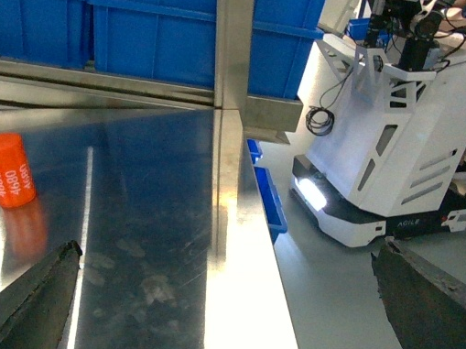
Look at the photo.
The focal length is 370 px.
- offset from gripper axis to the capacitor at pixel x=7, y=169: Left by 228 mm, down by 146 mm.
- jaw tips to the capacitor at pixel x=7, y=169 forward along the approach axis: 295 mm.
